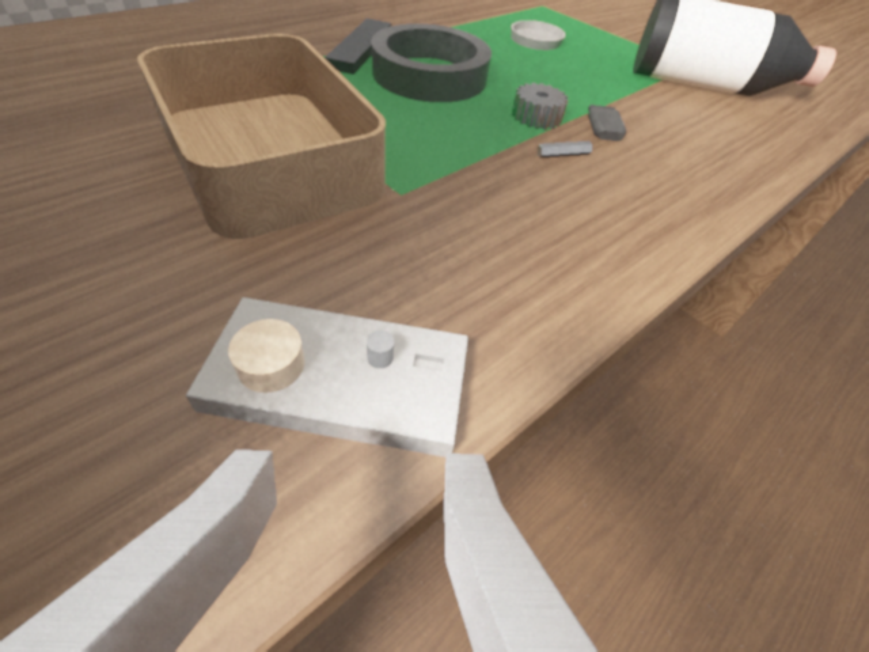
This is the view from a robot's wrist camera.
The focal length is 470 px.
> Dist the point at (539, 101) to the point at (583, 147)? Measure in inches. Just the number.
2
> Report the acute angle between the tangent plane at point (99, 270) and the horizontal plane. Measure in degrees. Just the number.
0
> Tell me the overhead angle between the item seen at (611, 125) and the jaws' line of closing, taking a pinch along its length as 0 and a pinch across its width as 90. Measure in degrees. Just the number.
87
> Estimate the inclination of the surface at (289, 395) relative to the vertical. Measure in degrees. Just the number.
89
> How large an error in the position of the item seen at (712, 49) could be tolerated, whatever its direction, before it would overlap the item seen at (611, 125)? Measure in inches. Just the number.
3
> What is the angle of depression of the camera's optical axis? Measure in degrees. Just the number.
50
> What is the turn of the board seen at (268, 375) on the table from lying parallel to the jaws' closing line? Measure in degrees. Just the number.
8
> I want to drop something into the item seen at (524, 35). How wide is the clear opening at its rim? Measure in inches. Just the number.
2
